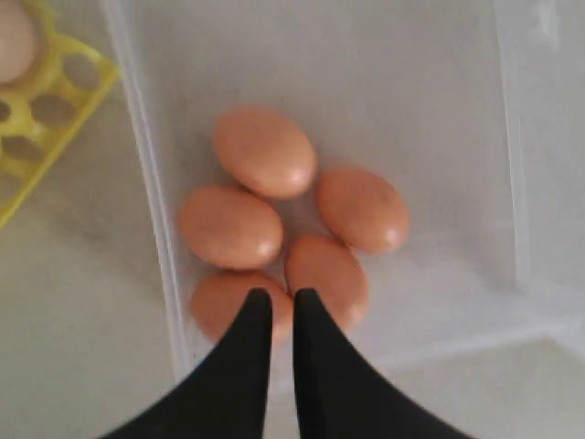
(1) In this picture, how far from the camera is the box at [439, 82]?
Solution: 29.8 centimeters
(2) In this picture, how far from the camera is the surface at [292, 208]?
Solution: 27.8 centimeters
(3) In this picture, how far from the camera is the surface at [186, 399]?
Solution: 6.9 centimeters
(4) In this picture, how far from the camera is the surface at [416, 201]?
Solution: 30.1 centimeters
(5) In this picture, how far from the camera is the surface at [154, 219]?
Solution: 26.3 centimeters
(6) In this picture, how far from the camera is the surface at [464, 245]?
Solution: 31.1 centimeters
